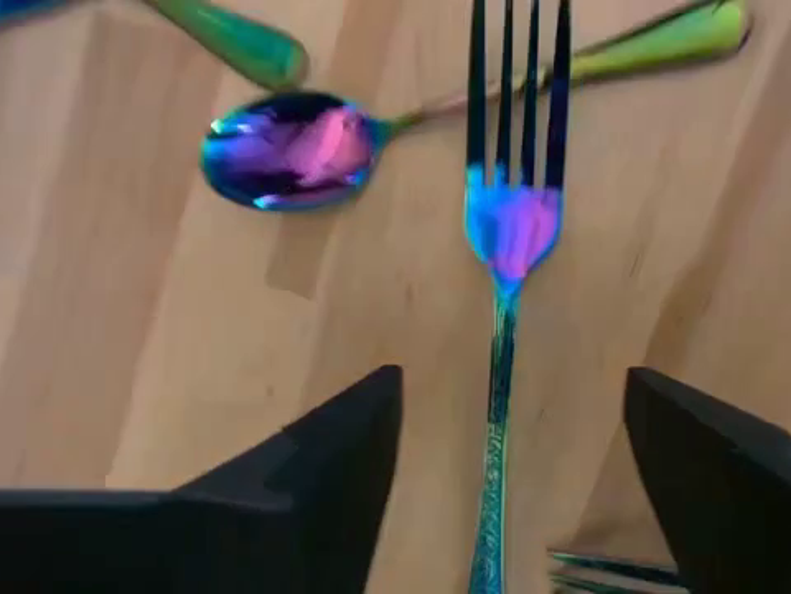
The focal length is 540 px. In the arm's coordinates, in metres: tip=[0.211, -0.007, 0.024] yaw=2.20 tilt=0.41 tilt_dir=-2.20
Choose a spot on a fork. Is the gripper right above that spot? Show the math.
Fork: pixel (501, 233)
Going straight down, the gripper lands at: (508, 379)
Gap right in the picture: about -0.001 m
Gap up in the picture: about 0.038 m
Picture right, in the arm's axes = (cos(yaw), sin(yaw)) = (cos(2.20), sin(2.20)) = (-0.589, 0.808)
Picture up, in the arm's axes = (-sin(yaw), cos(yaw)) = (-0.808, -0.589)
Move = gap right * picture right + gap up * picture up = -0.001 * (-0.589, 0.808) + 0.038 * (-0.808, -0.589) = (-0.030, -0.023) m
Goal = tip + move = (0.211, -0.007) + (-0.030, -0.023) = (0.181, -0.030) m
Length of the move = sqrt((-0.030)^2 + (-0.023)^2) = 0.038 m
Lined up (within 0.02 m)? 0.038 >= 0.02, so no
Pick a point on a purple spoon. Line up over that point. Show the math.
Purple spoon: pixel (287, 150)
Going straight down, the gripper lands at: (508, 379)
Gap right in the picture: about -0.054 m
Gap up in the picture: about 0.059 m
Picture right, in the arm's axes = (cos(yaw), sin(yaw)) = (cos(2.20), sin(2.20)) = (-0.589, 0.808)
Picture up, in the arm's axes = (-sin(yaw), cos(yaw)) = (-0.808, -0.589)
Move = gap right * picture right + gap up * picture up = -0.054 * (-0.589, 0.808) + 0.059 * (-0.808, -0.589) = (-0.016, -0.078) m
Goal = tip + move = (0.211, -0.007) + (-0.016, -0.078) = (0.195, -0.085) m
Length of the move = sqrt((-0.016)^2 + (-0.078)^2) = 0.080 m
Lined up to begin with (within 0.02 m)? 0.080 >= 0.02, so no
